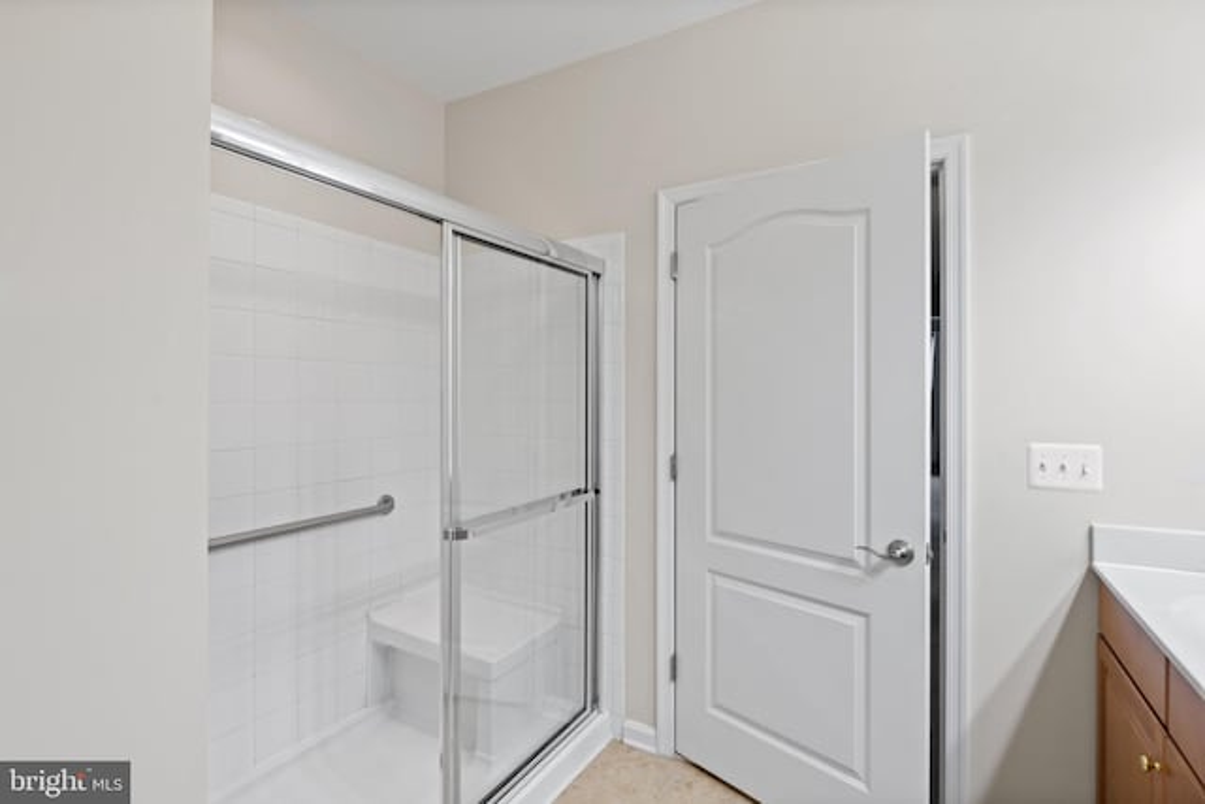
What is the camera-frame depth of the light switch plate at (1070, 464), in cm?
157.8
